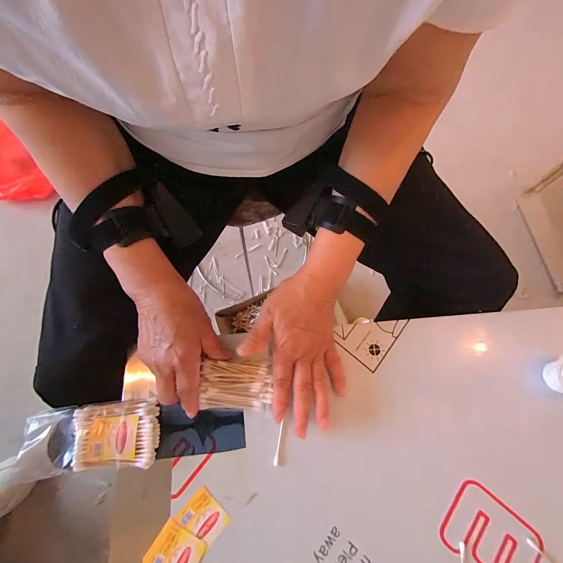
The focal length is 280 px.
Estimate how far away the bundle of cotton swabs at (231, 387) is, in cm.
30.7
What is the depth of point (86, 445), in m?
0.272
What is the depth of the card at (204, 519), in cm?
27.7
